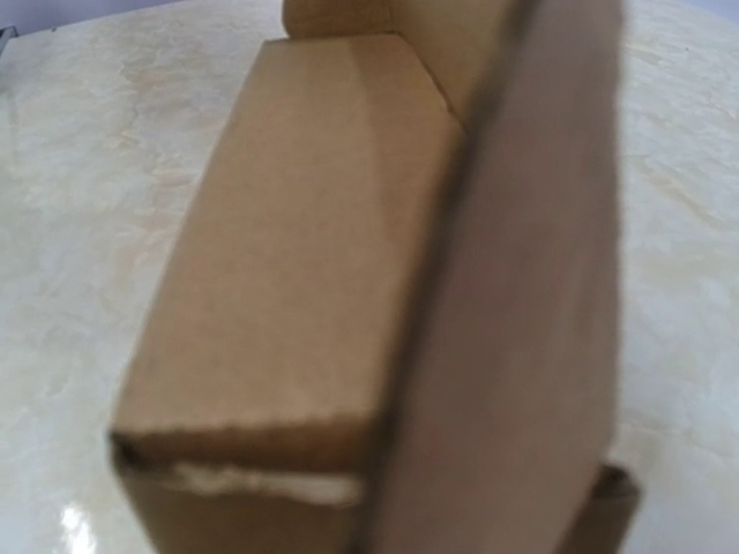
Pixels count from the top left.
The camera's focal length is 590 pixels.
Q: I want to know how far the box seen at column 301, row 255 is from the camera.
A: 7.3 cm
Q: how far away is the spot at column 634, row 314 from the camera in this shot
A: 21.5 cm
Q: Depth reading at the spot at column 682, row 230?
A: 25.5 cm
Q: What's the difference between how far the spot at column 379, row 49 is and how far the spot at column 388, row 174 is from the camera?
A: 7.0 cm
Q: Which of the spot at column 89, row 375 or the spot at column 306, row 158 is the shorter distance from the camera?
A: the spot at column 306, row 158
